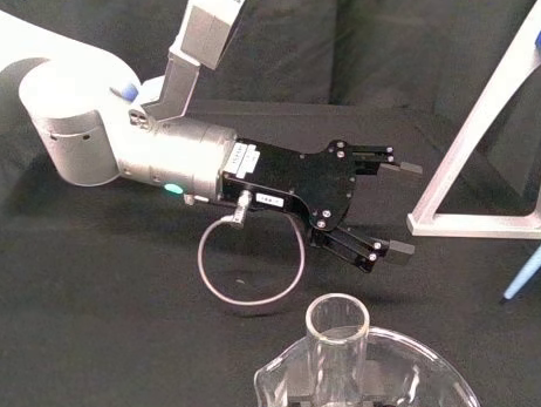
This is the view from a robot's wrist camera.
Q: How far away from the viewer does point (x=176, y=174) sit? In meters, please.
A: ~0.345 m
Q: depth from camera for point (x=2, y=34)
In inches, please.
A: ~14.6 in
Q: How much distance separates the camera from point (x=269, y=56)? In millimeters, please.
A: ~738 mm
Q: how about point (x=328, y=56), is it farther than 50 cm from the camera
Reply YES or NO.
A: YES
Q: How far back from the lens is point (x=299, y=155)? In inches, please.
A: ~14.2 in
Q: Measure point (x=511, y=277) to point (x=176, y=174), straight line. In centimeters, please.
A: ~33.8 cm
